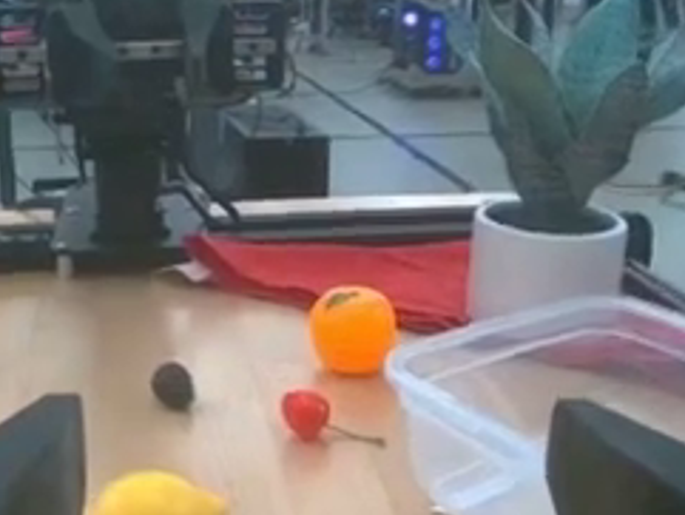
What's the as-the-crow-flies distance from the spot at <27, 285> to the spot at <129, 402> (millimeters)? Straight line: 222 mm.
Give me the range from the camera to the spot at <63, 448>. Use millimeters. 86 mm, roughly.
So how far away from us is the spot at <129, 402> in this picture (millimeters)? Somewhere near 523 mm.
